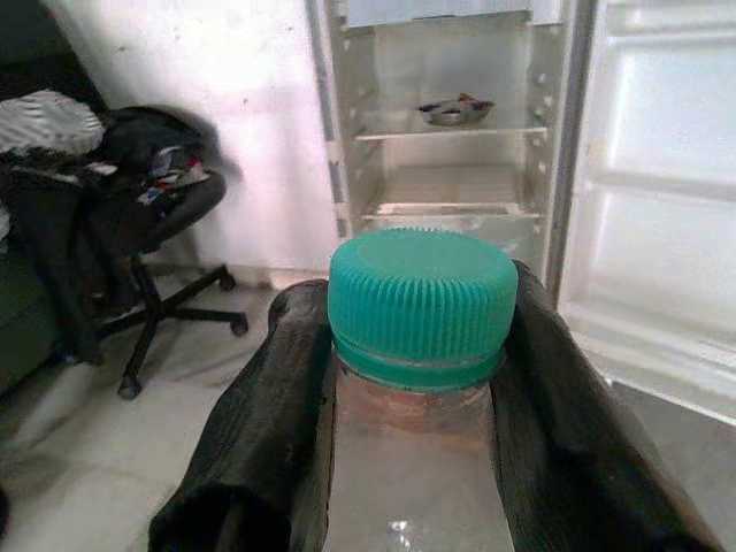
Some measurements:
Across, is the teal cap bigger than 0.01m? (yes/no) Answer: yes
